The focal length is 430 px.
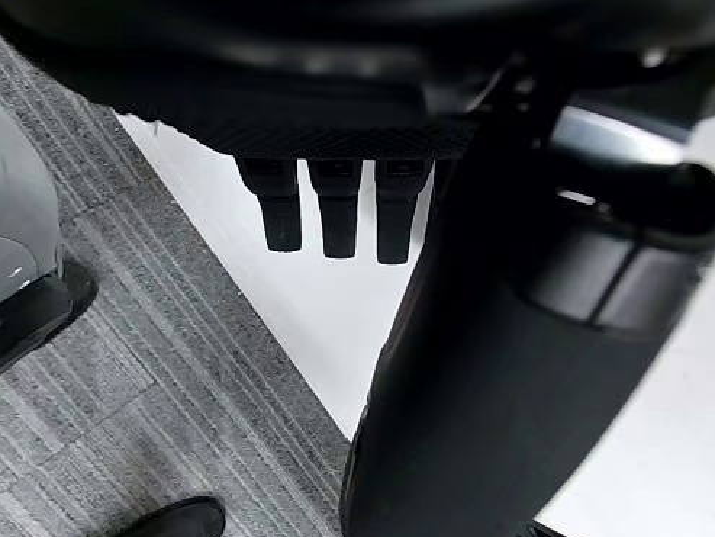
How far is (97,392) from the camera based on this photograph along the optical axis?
52.2cm

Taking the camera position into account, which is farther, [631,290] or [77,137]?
[77,137]

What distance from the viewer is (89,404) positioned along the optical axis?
51.8 cm

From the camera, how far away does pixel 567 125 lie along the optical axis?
0.046 metres

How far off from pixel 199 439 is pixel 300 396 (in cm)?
14.0

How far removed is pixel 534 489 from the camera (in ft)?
0.195

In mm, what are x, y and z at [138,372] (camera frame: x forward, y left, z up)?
(539, 271, -129)

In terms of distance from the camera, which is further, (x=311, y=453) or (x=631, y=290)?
(x=311, y=453)

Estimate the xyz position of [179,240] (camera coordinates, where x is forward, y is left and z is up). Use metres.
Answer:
(0.567, 0.229, 0.036)

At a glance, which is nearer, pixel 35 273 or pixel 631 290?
pixel 631 290

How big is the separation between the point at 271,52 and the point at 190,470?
0.611 m

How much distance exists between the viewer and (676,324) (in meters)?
0.047

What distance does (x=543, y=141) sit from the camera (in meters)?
0.046

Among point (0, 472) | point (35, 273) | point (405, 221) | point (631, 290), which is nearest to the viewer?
point (631, 290)

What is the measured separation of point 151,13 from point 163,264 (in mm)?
561

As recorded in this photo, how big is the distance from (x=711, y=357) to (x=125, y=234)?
1.893 ft

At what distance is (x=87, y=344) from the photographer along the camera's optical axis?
52.3cm

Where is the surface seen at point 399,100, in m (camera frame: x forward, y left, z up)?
(0.053, -0.005, 0.020)

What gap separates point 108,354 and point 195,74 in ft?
1.872

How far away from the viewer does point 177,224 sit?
56.8 cm

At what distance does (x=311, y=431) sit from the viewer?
61.0 cm

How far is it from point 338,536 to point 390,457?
2.177 feet

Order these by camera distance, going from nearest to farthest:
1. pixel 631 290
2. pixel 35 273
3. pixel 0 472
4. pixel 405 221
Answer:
pixel 631 290, pixel 405 221, pixel 35 273, pixel 0 472
